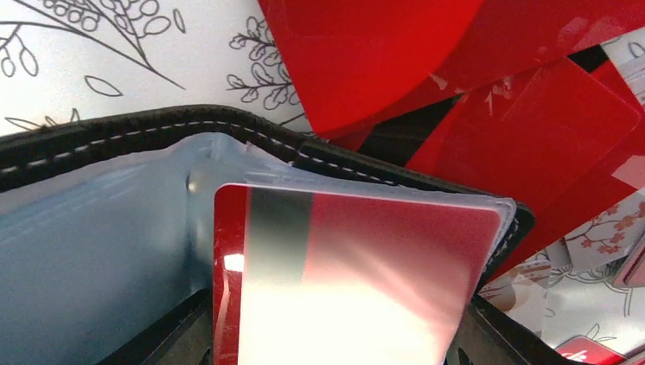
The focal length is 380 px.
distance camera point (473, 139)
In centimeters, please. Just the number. 7.7
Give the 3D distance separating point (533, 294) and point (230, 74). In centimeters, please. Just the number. 10.6
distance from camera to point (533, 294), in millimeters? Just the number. 112
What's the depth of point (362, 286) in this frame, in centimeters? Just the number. 7.7
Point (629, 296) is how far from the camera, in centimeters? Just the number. 11.6
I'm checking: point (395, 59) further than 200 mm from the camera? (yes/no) No.
